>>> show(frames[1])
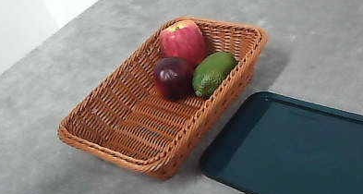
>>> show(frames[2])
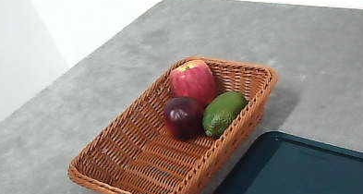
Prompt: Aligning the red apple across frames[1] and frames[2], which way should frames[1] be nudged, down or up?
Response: down

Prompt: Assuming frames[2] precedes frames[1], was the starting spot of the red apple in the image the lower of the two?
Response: yes

